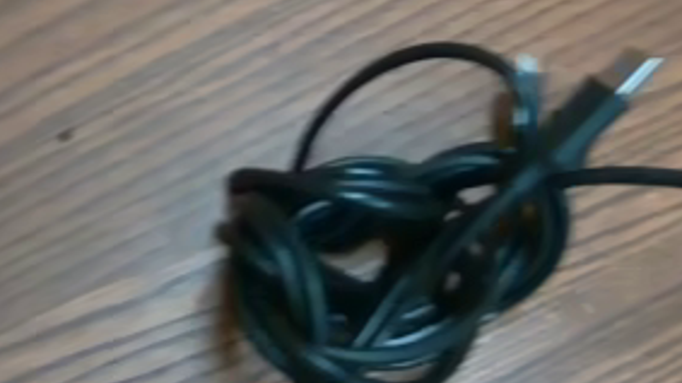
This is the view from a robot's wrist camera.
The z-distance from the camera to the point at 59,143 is 9.9 inches.
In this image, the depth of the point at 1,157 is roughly 9.7 inches.
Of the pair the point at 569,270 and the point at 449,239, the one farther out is the point at 569,270.
